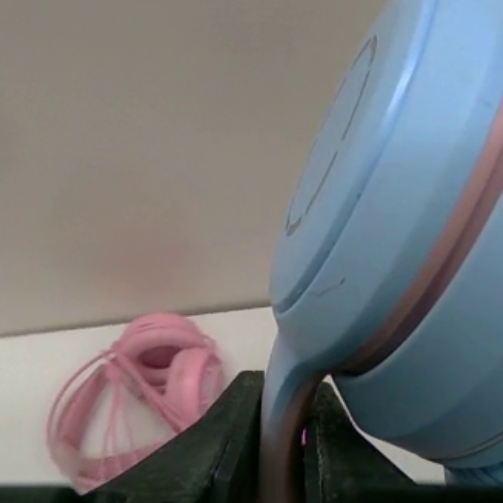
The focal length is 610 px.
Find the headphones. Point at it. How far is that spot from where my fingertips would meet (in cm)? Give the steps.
Where the fingertips would meet: at (284, 390), depth: about 14.9 cm
Headphones: at (163, 362), depth: about 71.2 cm
Forward = object depth - fingertip depth = 71.2 - 14.9 = 56.3 cm
Right of the fingertips: about -16.5 cm
Down from the fingertips: about 3.0 cm
Distance = sqrt(forward^2 + right^2 + down^2) = sqrt(56.3^2 + (-16.5)^2 + 3.0^2) = 58.7 cm
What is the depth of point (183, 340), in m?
0.698
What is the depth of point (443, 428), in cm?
10.5
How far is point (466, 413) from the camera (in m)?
0.101
